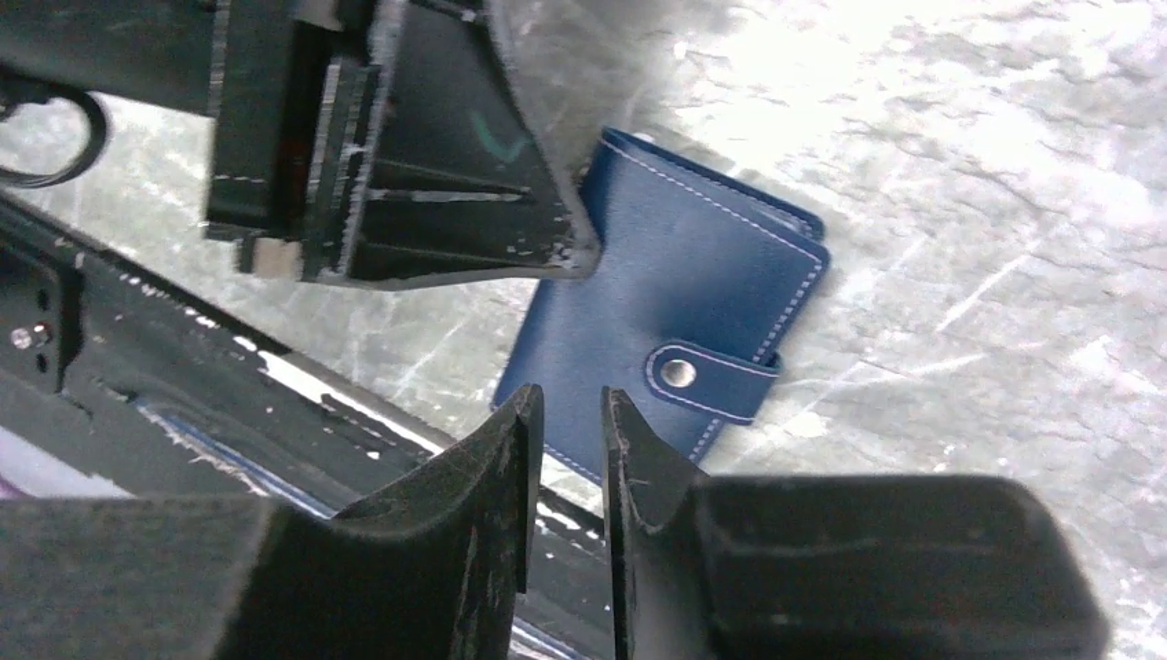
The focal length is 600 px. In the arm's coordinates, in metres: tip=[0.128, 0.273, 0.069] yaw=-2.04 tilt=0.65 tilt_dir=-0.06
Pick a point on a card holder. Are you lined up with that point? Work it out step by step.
Card holder: pixel (666, 329)
Where the gripper would land if it went straight down: (618, 348)
Offset right in the image ≈ 0.015 m
Offset up in the image ≈ 0.008 m
Image right, in the arm's axes = (cos(yaw), sin(yaw)) = (cos(-2.04), sin(-2.04)) = (-0.452, -0.892)
Image up, in the arm's axes = (-sin(yaw), cos(yaw)) = (0.892, -0.452)
Move = offset right * image right + offset up * image up = 0.015 * (-0.452, -0.892) + 0.008 * (0.892, -0.452) = (0.000, -0.017) m
Target = tip + move = (0.128, 0.273) + (0.000, -0.017) = (0.128, 0.256) m
Distance to move = sqrt(0.000^2 + (-0.017)^2) = 0.017 m
Lined up (within 0.02 m)? 0.017 < 0.02, so yes
